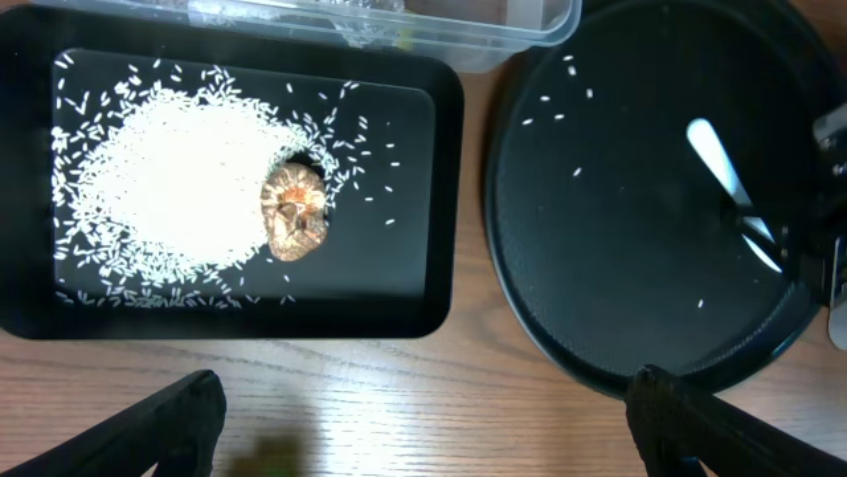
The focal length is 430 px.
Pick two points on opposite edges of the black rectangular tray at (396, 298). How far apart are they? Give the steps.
Actual size ≈ 19.5 cm
Edges: (232, 32), (232, 338)
Size in pixels = 338 − 32 = 306 px
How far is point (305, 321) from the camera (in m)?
0.311
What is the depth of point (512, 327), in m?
0.352
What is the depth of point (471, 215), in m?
0.336
